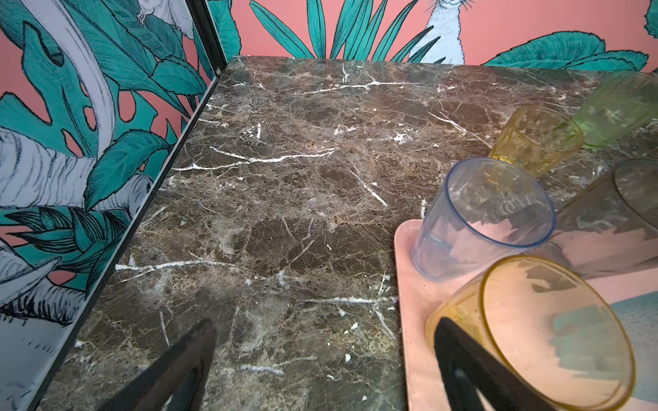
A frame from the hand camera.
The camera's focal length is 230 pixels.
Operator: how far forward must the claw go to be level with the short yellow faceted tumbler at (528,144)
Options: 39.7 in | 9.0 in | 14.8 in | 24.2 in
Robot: 9.0 in
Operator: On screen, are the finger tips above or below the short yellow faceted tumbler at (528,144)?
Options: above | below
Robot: below
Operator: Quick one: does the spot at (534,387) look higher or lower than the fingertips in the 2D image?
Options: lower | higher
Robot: lower
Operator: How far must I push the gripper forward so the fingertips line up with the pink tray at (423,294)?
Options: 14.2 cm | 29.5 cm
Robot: 14.2 cm
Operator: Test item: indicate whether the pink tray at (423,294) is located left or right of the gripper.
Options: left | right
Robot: right
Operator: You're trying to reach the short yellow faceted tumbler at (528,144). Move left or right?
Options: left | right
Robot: right
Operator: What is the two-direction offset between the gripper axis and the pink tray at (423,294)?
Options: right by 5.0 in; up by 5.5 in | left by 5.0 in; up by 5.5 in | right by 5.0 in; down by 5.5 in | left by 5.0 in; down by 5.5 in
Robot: right by 5.0 in; down by 5.5 in
